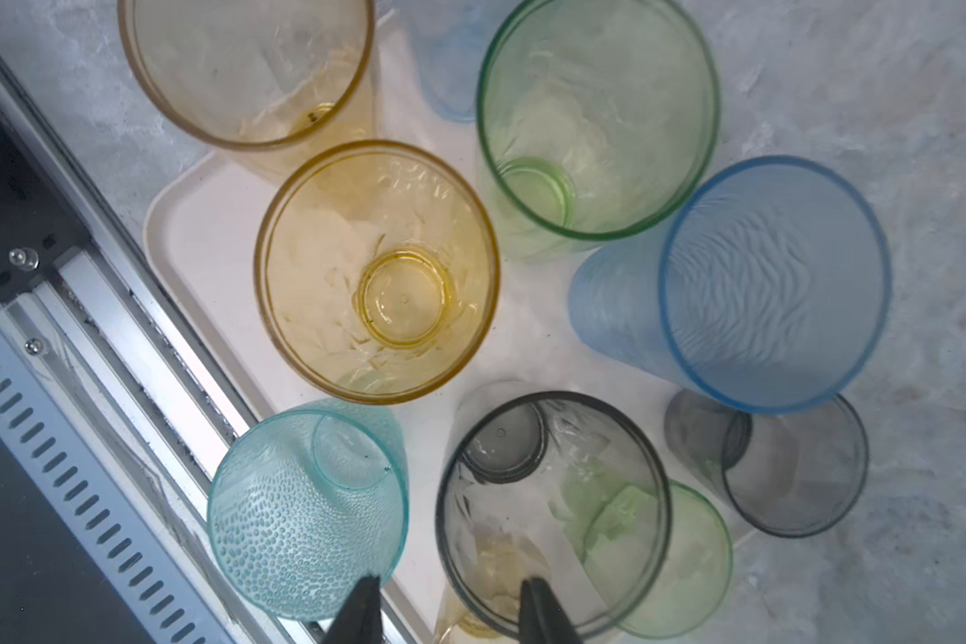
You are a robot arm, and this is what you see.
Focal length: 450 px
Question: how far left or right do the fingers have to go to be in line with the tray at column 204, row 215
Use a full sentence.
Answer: The arm's lateral step to align the jaws with the tray at column 204, row 215 is 16.3 centimeters to the left.

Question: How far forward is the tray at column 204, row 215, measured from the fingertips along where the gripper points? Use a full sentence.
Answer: To be level with the tray at column 204, row 215, the gripper must still advance 22.9 centimeters.

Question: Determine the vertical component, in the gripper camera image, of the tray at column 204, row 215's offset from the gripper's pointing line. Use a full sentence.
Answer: In the tool frame, the tray at column 204, row 215's up/down displacement from the approach line is 2.7 centimeters up.

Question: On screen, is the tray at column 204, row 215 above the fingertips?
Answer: Yes.

